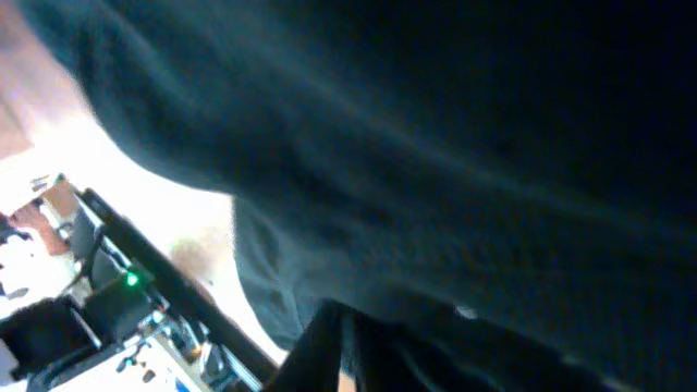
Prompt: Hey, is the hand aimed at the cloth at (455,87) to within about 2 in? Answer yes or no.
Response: No.

